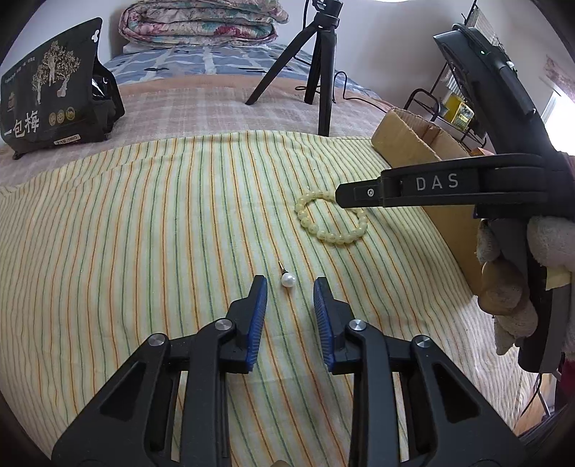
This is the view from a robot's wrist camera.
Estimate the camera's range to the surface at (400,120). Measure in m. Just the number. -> 0.222
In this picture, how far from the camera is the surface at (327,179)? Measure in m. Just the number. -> 0.209
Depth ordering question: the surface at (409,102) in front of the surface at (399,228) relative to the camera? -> no
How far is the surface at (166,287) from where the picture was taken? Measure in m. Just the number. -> 0.111
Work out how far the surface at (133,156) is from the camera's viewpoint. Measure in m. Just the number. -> 0.162
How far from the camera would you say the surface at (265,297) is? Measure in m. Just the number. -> 0.105
